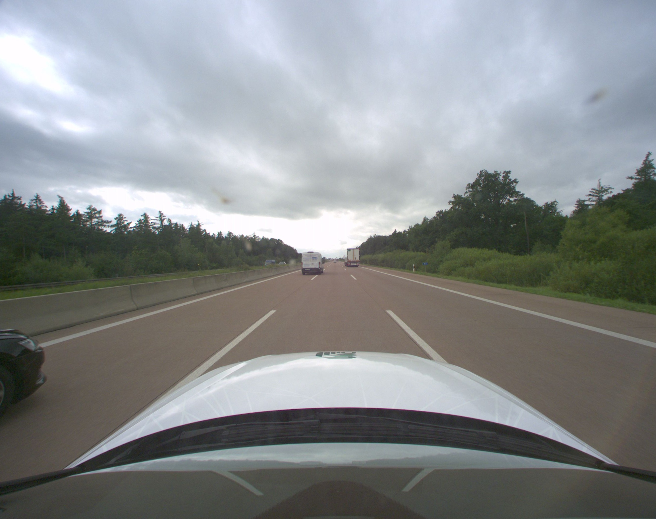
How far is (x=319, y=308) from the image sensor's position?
7739mm

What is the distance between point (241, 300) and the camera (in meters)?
9.67

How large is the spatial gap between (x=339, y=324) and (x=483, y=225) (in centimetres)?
5741

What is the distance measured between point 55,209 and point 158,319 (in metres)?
102

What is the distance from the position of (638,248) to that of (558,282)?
17.2 feet

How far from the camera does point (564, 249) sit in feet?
61.8

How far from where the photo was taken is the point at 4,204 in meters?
75.7

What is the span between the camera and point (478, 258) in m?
28.8

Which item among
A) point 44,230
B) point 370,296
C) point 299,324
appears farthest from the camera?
point 44,230

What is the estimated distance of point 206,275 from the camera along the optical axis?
1314cm

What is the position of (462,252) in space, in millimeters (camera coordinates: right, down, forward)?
(16847, -705, 31891)

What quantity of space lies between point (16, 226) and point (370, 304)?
91.4m

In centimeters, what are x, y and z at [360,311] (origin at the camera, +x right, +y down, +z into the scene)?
(82, 156, 723)

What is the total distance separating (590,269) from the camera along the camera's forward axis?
12873mm

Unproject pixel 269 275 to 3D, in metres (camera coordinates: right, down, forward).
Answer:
(-6.18, 1.69, 24.03)

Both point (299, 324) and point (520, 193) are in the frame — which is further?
point (520, 193)

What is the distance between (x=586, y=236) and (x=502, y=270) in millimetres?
5524

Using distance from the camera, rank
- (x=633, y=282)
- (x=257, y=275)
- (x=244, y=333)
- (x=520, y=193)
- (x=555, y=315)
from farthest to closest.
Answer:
1. (x=520, y=193)
2. (x=257, y=275)
3. (x=633, y=282)
4. (x=555, y=315)
5. (x=244, y=333)

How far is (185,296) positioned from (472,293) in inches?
484

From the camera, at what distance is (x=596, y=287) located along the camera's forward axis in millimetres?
12079

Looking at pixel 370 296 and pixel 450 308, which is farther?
pixel 370 296

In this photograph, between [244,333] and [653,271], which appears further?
[653,271]

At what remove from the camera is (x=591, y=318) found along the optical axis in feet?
19.8
